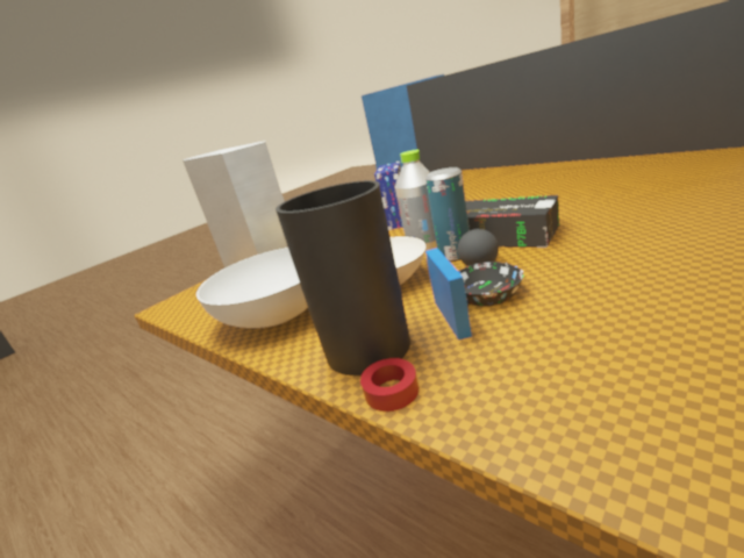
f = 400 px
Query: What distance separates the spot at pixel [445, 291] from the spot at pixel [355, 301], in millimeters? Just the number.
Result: 108
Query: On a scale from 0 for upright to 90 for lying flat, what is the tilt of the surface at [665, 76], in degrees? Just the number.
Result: 0
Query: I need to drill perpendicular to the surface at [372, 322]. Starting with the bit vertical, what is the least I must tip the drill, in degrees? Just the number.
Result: 89
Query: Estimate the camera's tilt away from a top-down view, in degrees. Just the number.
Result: 67
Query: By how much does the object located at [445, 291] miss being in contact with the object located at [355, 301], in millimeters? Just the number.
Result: 45
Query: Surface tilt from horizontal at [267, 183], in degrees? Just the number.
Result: 90
